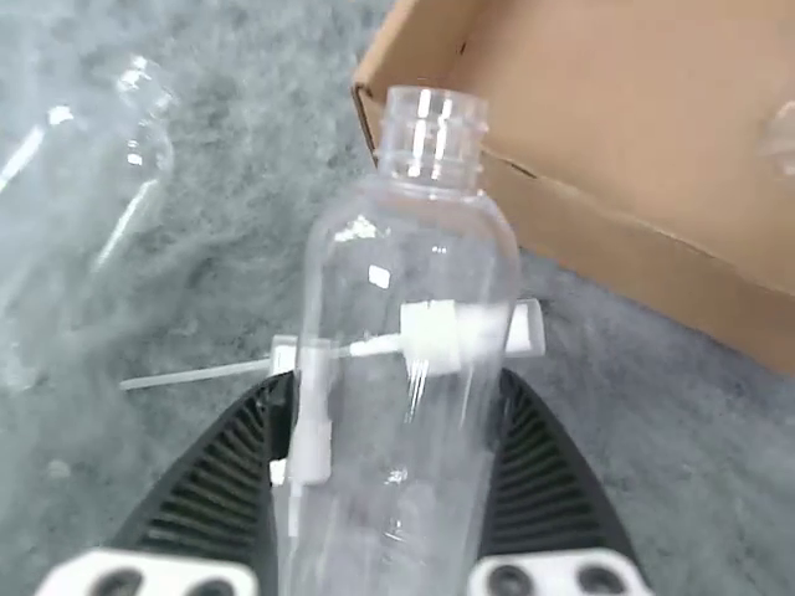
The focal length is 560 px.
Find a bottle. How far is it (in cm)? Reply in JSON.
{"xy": [413, 263], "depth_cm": 11.8}
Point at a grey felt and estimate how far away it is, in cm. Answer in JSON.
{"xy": [683, 427], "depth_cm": 16.7}
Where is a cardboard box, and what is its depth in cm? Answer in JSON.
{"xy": [625, 173], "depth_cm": 19.2}
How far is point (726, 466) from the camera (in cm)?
16.3
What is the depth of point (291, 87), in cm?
20.4
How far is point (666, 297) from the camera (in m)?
0.163
